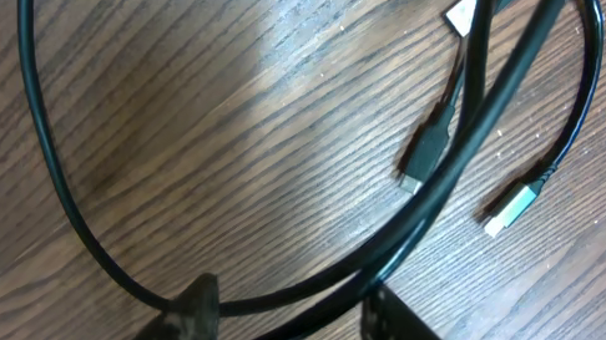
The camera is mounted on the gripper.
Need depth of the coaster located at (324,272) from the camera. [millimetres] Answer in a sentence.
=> This photo doesn't show any coaster.
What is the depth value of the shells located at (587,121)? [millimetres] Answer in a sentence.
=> I don't see the shells anywhere in the frame.
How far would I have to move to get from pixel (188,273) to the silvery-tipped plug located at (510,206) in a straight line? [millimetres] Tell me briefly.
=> About 152 millimetres apart.
